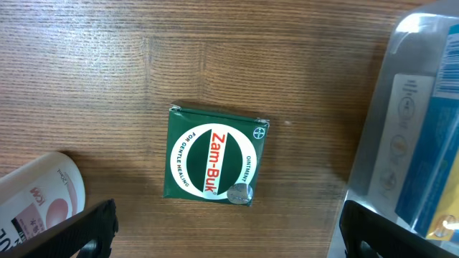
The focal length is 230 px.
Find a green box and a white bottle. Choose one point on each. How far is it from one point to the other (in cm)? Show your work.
Green box: pixel (216, 140), depth ≈ 14.5 cm
White bottle: pixel (41, 188), depth ≈ 13.5 cm
Gap in the image plane ≈ 10.5 cm
Depth gap = 14.5 − 13.5 = 1.0 cm
Total distance = √(gap in the image plane² + depth gap²) = √(10.5² + 1.0²) = 10.5 cm
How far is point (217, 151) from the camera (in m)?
0.148
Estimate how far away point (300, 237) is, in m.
0.206
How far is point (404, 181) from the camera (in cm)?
14.2
